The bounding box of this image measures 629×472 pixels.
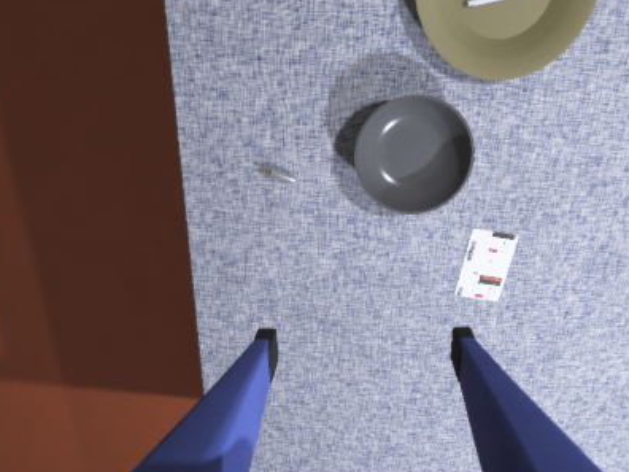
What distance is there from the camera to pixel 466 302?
0.53 meters

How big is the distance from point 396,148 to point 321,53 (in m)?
0.12

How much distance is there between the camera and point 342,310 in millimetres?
549

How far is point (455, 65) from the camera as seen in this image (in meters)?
0.42

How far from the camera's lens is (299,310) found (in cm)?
55.3

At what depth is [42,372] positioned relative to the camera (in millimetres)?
1462

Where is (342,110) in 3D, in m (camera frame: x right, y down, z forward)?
(0.030, -0.125, 0.463)

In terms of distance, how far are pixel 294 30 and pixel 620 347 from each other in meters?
0.53

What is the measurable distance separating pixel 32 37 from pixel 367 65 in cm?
98.0

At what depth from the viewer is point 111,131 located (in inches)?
46.17

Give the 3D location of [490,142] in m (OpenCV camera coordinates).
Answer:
(0.183, -0.097, 0.462)

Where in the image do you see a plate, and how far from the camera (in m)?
(510, 21), 0.416 m

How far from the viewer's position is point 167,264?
129.7 centimetres

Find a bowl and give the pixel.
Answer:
(413, 154)

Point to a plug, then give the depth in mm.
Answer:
(278,175), 484 mm

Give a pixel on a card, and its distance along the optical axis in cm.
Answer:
(486, 264), 51.2 cm

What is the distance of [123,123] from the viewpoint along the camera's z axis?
3.816 ft

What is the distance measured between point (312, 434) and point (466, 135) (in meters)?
0.44
